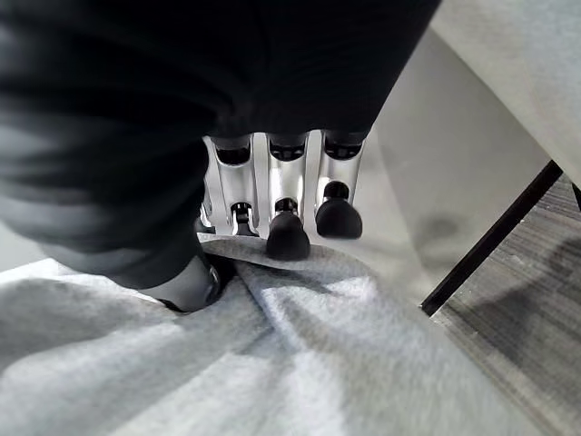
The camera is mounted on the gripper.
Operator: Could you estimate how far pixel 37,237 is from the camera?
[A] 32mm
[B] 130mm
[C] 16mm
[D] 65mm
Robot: D
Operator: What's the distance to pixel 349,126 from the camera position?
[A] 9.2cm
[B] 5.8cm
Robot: A
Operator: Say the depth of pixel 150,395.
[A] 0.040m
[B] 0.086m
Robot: B
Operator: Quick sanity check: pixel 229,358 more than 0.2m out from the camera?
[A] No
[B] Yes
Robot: A
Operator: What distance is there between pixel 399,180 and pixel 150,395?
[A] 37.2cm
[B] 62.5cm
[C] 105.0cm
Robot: B
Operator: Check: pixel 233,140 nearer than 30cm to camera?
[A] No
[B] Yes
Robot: B
